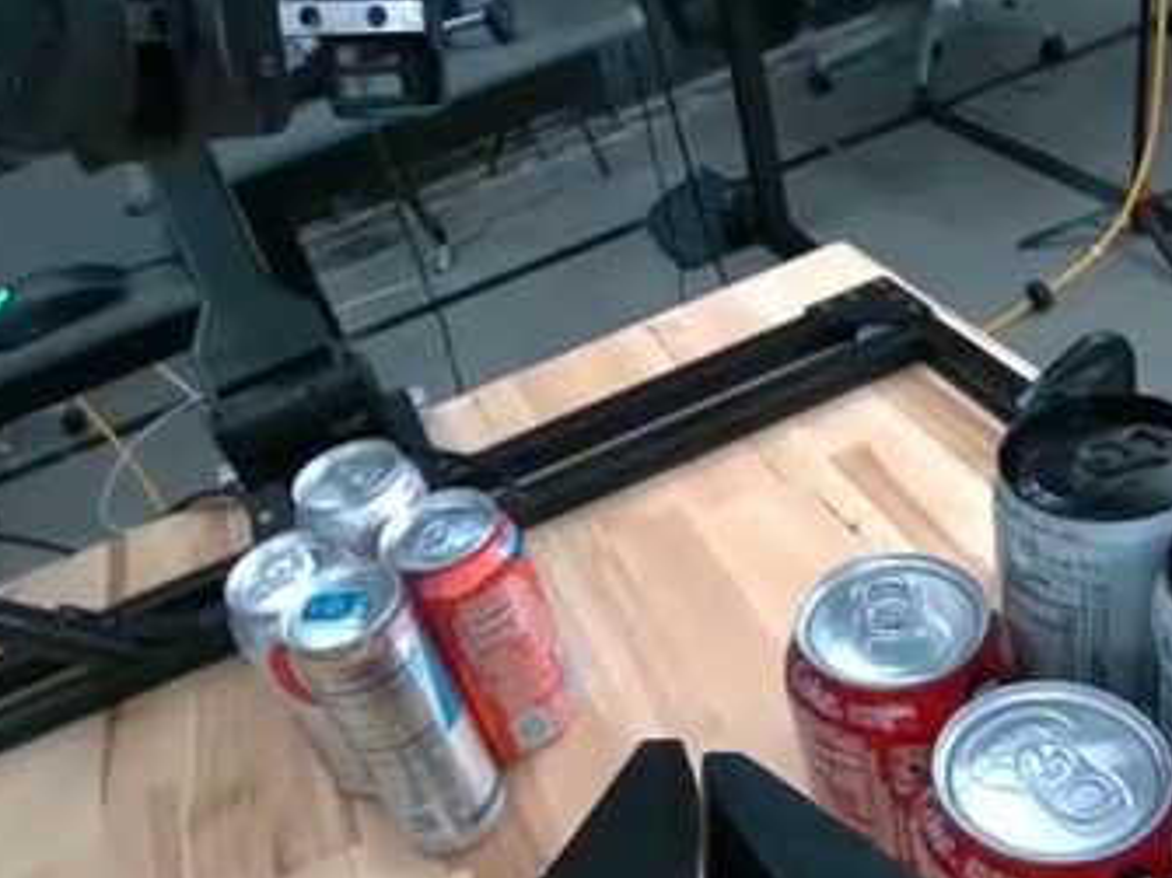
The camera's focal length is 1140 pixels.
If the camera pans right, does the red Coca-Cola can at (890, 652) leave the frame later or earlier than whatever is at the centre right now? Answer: Later.
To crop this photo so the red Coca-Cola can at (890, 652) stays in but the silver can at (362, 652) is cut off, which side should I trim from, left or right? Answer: Left.
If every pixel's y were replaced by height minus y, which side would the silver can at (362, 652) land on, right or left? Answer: Left.
